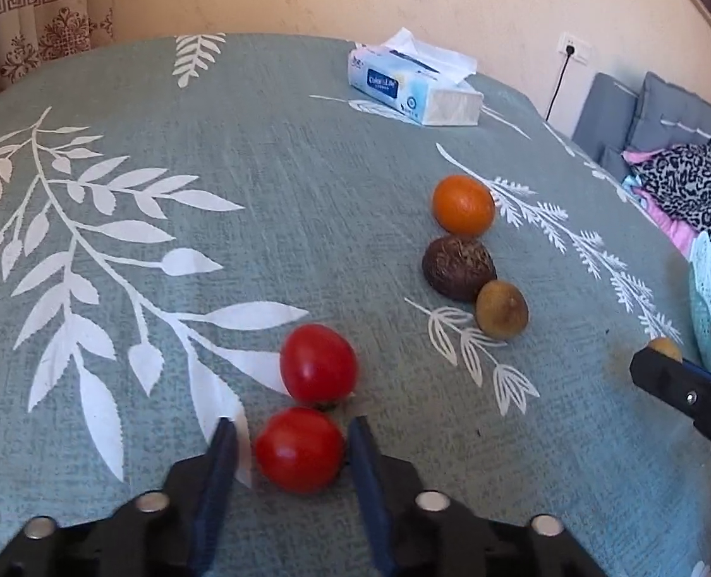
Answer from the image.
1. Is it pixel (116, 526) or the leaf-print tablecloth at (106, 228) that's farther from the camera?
the leaf-print tablecloth at (106, 228)
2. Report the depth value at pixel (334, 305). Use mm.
172 millimetres
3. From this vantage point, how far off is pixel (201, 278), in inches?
6.5 inches
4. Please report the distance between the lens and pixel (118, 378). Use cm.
12.1 centimetres
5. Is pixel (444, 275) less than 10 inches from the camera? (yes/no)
yes
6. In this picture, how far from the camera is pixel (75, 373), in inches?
4.6 inches
